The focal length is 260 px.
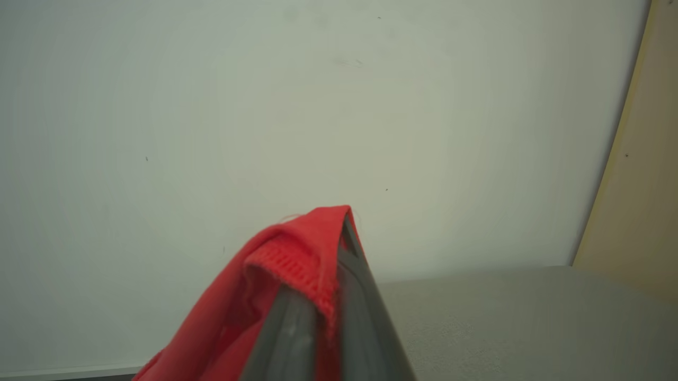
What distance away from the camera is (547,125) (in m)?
0.73

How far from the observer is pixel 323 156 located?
62.1 cm

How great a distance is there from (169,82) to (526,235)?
1063 millimetres

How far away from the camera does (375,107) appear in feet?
2.00

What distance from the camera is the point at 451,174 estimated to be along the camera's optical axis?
0.71 m

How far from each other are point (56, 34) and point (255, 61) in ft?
1.17

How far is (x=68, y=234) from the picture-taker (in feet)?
1.77

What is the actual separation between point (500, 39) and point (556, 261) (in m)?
0.77

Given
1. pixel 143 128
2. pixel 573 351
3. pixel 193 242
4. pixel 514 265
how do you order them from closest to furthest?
1. pixel 573 351
2. pixel 143 128
3. pixel 193 242
4. pixel 514 265

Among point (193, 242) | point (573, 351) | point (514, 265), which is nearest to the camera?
point (573, 351)

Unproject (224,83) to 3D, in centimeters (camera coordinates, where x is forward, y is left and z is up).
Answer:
(53.0, 23.4, 26.2)

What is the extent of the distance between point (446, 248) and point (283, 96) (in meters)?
0.61

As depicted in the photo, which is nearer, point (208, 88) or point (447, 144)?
point (208, 88)

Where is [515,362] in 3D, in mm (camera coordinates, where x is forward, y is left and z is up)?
(380, -266, -229)

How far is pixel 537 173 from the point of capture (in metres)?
0.78

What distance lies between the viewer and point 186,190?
573 millimetres

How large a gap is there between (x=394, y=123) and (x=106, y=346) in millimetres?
907

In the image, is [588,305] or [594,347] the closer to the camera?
[594,347]

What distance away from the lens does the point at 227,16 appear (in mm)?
495

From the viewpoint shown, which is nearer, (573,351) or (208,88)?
(573,351)

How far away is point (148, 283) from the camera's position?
609 millimetres

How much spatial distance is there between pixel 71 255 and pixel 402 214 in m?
0.79

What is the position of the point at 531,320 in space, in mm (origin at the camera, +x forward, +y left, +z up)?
(474, -361, -207)
